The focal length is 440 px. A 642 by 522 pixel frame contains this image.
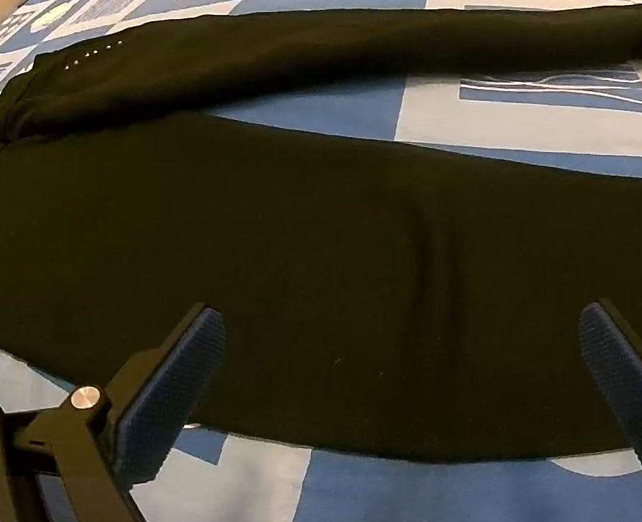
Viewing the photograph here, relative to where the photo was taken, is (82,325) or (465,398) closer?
(465,398)

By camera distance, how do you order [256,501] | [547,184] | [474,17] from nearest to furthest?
[256,501] → [547,184] → [474,17]

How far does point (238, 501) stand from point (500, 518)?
0.104 meters

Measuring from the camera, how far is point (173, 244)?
0.246 m

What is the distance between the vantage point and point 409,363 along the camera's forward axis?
181 mm

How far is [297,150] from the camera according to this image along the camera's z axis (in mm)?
266

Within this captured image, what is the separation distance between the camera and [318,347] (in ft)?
0.638

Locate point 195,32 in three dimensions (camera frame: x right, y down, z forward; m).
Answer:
(-0.143, -0.231, 0.400)

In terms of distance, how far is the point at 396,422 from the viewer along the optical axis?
169 mm

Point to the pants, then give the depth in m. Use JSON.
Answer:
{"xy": [372, 282], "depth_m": 0.205}

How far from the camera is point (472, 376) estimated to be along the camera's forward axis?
0.171m

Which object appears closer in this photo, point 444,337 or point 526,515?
point 526,515

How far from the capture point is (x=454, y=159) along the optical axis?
23.5cm

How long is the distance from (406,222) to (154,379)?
0.162 metres

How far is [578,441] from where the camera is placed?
143 millimetres

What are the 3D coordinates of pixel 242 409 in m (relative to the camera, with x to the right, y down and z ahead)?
(-0.037, 0.067, 0.186)

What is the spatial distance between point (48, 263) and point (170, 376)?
234mm

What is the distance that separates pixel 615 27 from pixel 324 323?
1.006 feet
